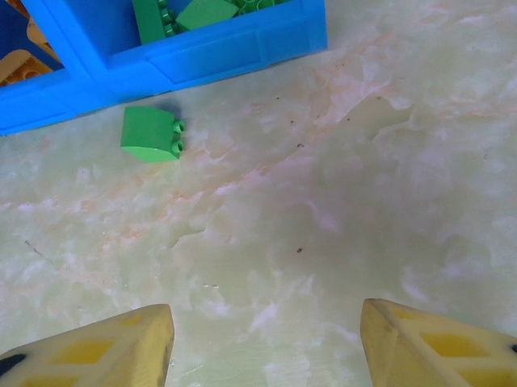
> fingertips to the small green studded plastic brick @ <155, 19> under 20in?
yes
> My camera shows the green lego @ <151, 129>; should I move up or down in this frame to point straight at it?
up
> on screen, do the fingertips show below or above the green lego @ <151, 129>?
below
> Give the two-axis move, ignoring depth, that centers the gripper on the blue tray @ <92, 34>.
4.2in left / 3.2in up
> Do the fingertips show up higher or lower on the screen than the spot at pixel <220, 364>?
higher
